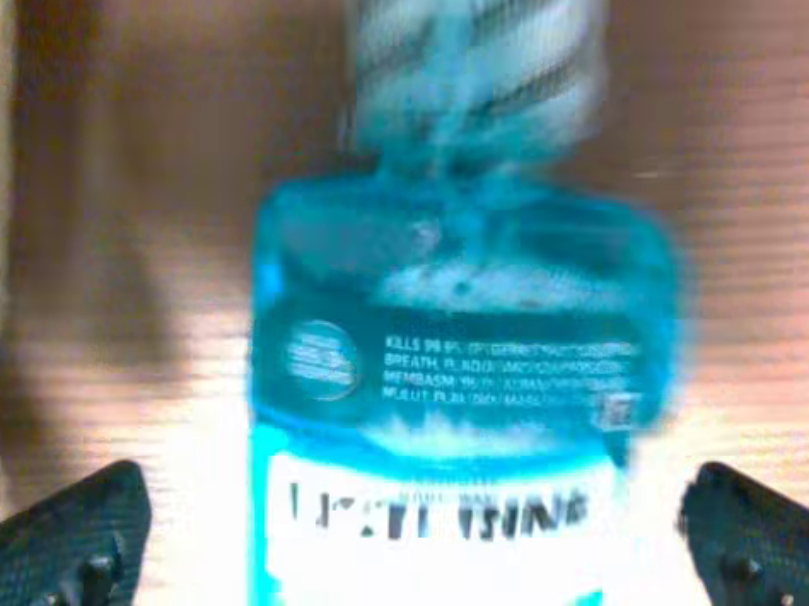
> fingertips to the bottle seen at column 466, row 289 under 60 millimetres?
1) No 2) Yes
2
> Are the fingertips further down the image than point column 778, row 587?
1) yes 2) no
2
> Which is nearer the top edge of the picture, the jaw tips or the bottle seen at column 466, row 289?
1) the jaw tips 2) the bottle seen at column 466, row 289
2
